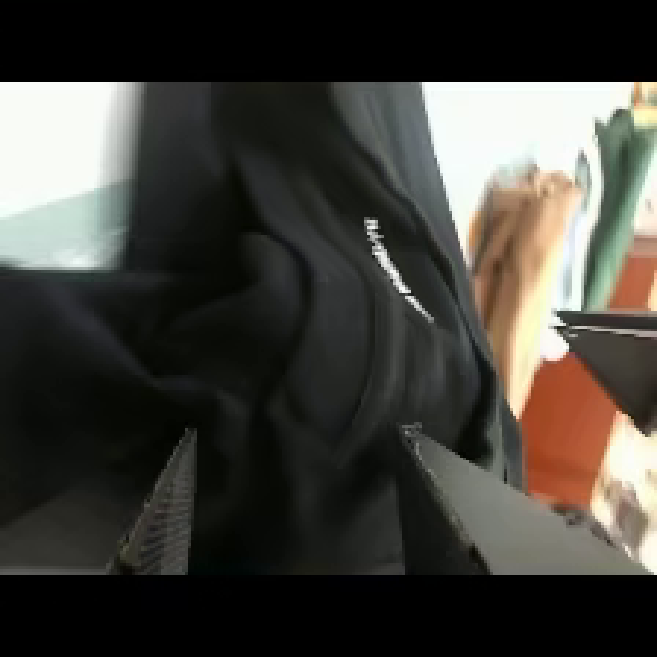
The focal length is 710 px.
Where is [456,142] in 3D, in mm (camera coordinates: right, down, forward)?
(105, -138, 492)

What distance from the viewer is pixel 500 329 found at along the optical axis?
2.073 feet

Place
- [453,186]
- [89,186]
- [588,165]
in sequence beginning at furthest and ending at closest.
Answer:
[588,165], [453,186], [89,186]

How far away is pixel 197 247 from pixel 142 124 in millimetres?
42

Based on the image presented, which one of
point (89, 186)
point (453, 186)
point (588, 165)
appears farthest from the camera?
point (588, 165)

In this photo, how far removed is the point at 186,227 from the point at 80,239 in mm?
38

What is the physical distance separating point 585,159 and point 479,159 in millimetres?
493

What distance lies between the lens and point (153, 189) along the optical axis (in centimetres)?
22.9

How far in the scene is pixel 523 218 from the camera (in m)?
0.611

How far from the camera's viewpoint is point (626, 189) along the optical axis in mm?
1188

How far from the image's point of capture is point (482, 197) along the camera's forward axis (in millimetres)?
588

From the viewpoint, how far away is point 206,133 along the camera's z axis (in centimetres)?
23.5

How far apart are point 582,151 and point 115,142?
859mm

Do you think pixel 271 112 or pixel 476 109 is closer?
pixel 271 112

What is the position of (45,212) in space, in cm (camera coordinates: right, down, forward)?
(-7.2, -3.5, 19.6)

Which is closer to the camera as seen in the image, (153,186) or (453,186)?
(153,186)

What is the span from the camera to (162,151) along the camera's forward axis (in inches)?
8.96

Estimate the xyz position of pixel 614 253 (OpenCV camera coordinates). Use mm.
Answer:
(539, -151, 1232)

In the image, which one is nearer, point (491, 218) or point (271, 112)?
point (271, 112)

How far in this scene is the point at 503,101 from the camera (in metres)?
0.566

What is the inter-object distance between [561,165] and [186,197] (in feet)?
2.332

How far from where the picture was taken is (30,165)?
188 millimetres

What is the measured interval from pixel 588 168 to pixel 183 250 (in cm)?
91.1
